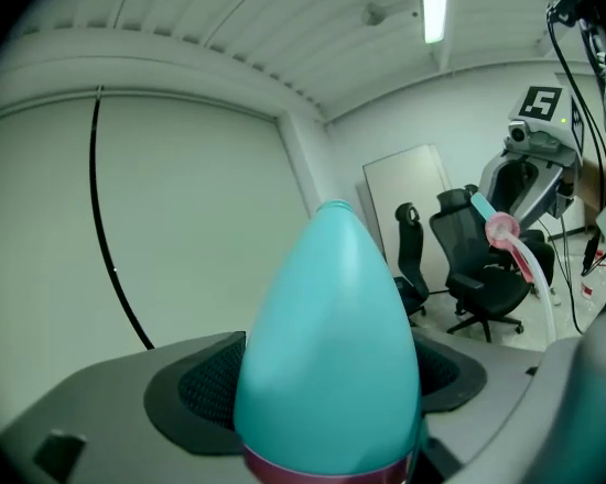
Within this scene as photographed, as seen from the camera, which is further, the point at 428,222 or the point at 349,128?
the point at 349,128

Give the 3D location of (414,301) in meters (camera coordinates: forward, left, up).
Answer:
(1.119, -0.894, -0.485)

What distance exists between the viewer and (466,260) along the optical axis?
100.1cm

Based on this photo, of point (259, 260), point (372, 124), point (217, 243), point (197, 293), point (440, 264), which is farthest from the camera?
point (372, 124)

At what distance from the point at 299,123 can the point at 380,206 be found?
1.502m

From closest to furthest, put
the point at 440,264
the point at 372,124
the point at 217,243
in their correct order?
the point at 217,243 → the point at 440,264 → the point at 372,124

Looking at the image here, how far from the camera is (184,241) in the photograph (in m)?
0.944

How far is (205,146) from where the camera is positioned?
1123mm

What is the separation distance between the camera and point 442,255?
163.9 cm

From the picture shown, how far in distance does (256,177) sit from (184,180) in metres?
0.646

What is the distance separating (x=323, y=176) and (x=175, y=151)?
1608 millimetres

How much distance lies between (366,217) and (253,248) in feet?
6.391

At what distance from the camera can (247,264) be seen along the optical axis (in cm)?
126.9

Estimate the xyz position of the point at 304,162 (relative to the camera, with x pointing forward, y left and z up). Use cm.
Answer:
(184.8, -0.9, 93.5)

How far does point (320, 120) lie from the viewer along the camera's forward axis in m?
2.266

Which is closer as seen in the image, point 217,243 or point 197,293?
point 197,293

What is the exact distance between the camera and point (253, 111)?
4.990 ft

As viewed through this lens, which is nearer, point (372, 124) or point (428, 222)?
point (428, 222)

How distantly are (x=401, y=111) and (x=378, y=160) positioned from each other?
0.861 m

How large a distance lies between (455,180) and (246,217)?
2554mm

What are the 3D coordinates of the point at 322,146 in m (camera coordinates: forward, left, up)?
(2.218, -0.258, 1.383)

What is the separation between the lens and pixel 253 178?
4.807 ft

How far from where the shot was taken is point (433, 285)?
173.2 cm
